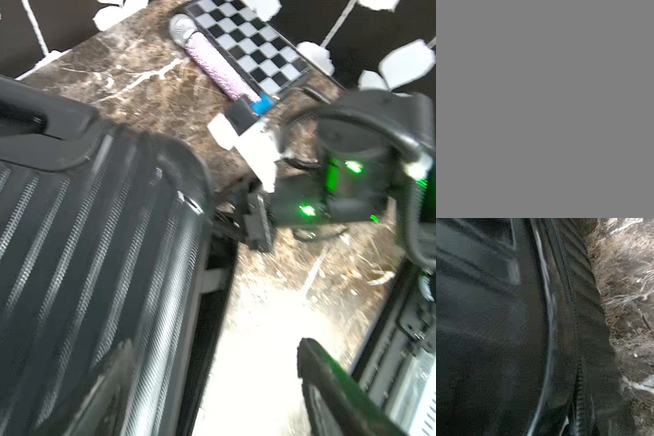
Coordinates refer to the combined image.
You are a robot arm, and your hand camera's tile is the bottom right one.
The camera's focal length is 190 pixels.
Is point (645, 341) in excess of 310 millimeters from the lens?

no

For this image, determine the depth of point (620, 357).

roughly 170 millimeters

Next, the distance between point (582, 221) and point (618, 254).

roughly 95 millimeters

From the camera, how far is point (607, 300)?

roughly 197 millimeters

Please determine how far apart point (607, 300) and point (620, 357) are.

roughly 61 millimeters

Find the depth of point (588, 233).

roughly 246 millimeters

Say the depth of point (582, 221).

roughly 262 millimeters

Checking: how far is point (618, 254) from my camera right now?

roughly 199 millimeters

